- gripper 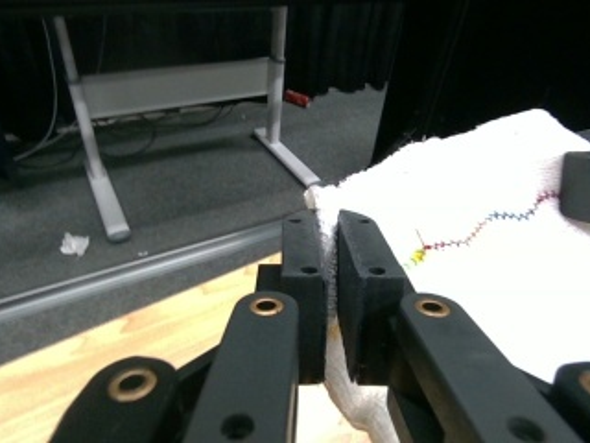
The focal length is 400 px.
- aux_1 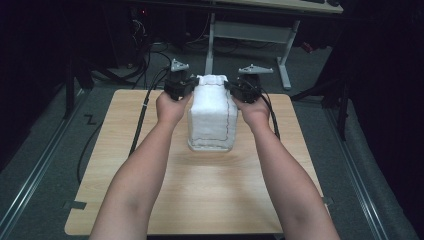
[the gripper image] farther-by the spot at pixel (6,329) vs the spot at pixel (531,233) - 33 inches
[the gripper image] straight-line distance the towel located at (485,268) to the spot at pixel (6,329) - 46 inches
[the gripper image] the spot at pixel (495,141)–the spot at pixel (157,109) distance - 60 inches
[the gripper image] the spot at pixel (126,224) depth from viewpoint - 50 inches
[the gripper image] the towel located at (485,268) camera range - 5 inches
